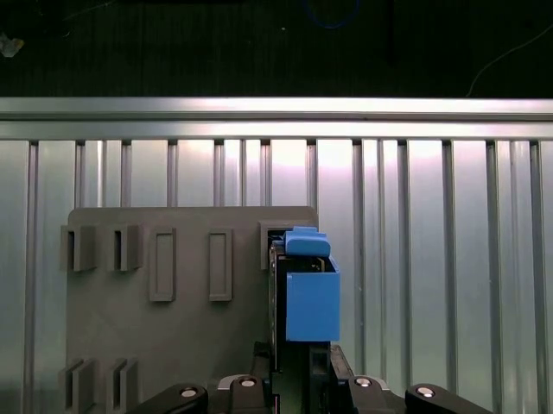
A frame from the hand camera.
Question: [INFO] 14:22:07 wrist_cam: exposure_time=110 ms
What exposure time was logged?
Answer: The logged exposure time was 110 ms.

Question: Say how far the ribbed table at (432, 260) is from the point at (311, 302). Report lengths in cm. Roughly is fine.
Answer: ~22 centimetres

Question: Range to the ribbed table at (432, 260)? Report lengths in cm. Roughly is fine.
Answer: ~30 centimetres

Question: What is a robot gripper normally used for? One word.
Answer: Grasping

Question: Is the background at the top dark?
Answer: Yes, it's nearly black.

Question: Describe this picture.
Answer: A gripper with a blue part between its jaws is over a grey plate with raised slots, on a grooved metal surface against a dark background.

